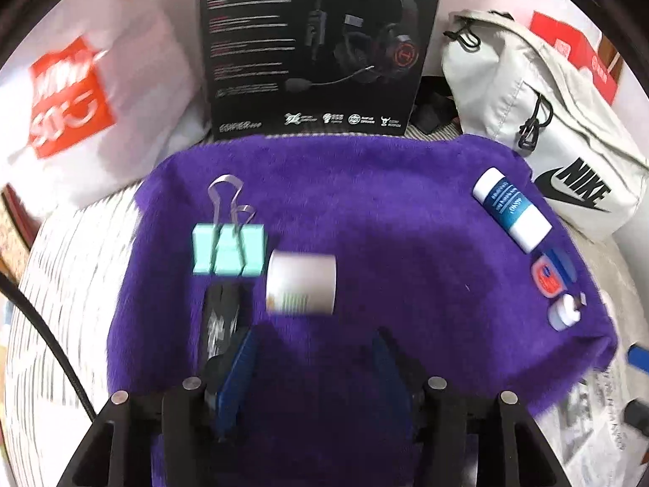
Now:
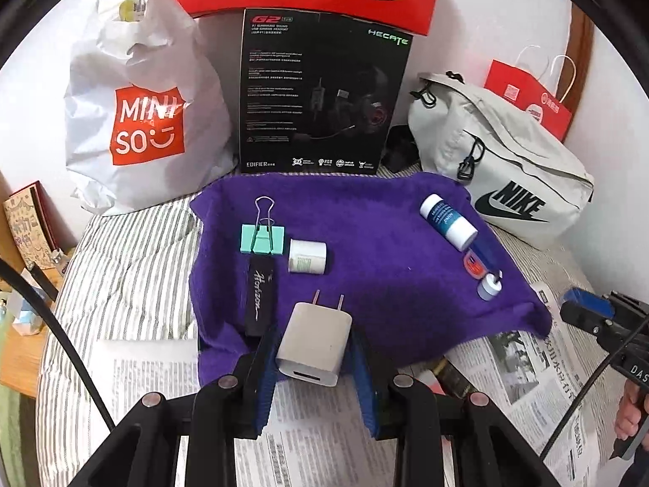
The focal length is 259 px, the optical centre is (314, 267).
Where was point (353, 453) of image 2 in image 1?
out of view
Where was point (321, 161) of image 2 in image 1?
[327, 117]
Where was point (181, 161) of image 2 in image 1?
[119, 138]
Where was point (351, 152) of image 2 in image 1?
[369, 105]
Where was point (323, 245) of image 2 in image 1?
[331, 261]
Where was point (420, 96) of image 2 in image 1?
[458, 37]
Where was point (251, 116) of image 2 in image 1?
[218, 60]
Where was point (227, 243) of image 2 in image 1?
[175, 260]
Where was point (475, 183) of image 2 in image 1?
[537, 156]
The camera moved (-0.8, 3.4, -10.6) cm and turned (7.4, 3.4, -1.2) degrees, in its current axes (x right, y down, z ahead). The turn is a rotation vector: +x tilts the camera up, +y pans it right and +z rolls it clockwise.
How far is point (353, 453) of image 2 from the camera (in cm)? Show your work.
Same point in image 1: out of view, so can't triangulate
Depth ≈ 14.6 cm
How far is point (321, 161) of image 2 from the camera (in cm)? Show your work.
Same point in image 1: (327, 117)
Lens distortion: too large to triangulate
Depth ≈ 35.0 cm
